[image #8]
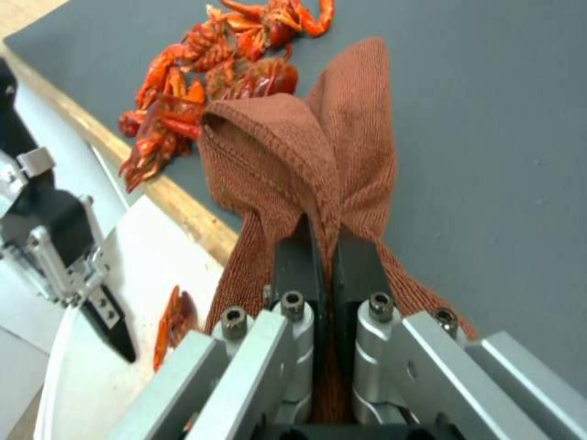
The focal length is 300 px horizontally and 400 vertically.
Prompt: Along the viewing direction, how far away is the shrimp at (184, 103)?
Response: 0.217 m

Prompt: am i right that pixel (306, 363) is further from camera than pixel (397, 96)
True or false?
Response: false

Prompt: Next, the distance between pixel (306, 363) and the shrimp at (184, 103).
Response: 0.183 m

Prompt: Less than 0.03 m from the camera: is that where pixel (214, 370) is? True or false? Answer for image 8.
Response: false

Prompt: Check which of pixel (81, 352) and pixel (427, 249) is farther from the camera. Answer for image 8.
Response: pixel (81, 352)

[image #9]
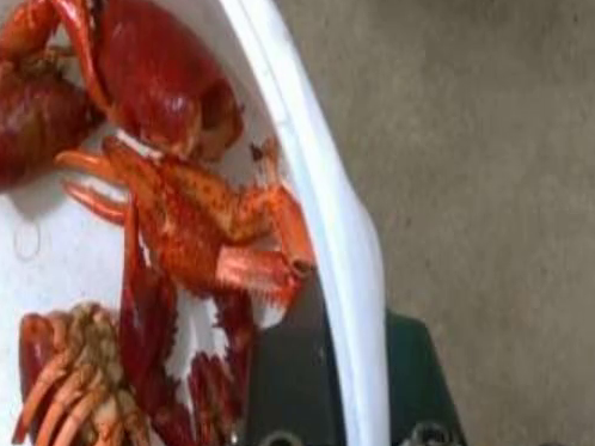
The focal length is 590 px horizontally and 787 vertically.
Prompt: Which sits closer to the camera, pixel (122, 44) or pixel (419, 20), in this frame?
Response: pixel (122, 44)

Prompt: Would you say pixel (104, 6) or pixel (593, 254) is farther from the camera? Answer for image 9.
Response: pixel (593, 254)

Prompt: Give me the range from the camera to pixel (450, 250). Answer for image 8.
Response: 0.163 m

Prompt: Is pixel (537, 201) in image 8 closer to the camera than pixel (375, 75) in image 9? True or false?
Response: true

